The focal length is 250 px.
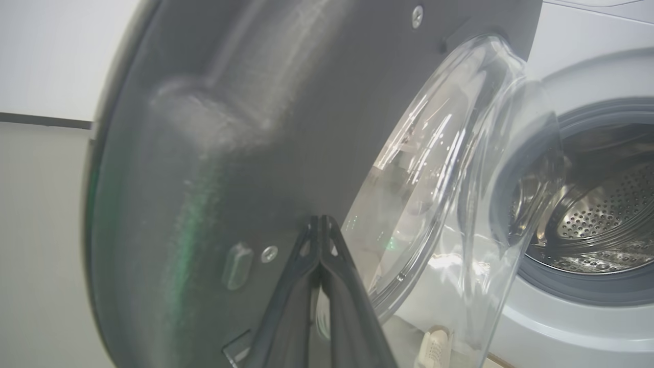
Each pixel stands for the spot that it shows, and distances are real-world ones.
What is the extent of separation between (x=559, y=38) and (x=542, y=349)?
0.514 m

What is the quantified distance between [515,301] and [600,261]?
0.145 metres

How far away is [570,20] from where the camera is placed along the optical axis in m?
0.300

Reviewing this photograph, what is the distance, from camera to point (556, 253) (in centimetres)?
40.4

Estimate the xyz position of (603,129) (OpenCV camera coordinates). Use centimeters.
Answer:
(37.3, -6.8, 31.9)

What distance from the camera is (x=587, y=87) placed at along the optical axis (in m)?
0.310

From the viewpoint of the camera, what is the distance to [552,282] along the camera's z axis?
1.358 feet

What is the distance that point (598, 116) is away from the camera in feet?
1.037

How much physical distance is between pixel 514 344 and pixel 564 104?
1.434 ft

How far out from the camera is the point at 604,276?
0.371 m

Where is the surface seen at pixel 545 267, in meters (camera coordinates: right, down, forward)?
(0.375, 0.148, 0.416)

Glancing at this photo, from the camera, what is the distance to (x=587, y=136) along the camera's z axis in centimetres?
33.1

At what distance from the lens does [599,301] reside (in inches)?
14.94

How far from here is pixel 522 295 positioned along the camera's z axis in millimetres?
436

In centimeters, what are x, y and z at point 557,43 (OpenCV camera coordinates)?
(30.4, -17.9, 31.3)
